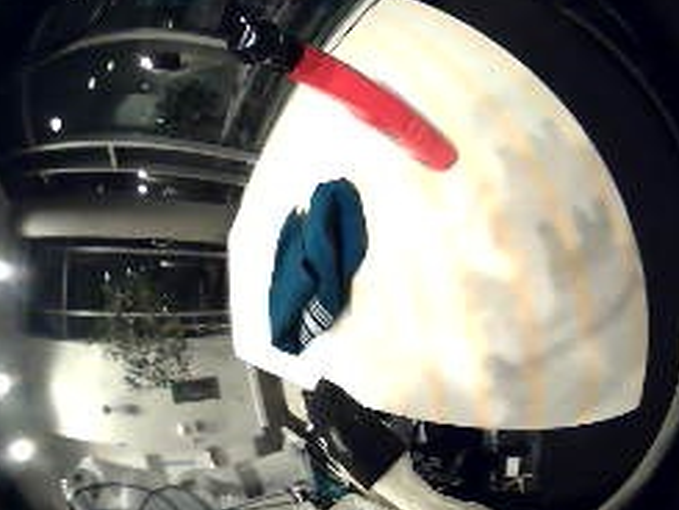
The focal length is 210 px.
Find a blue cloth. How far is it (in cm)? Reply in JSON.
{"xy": [322, 242], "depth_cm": 35.4}
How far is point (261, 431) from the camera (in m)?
2.783
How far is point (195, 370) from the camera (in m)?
2.650
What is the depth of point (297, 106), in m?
0.665
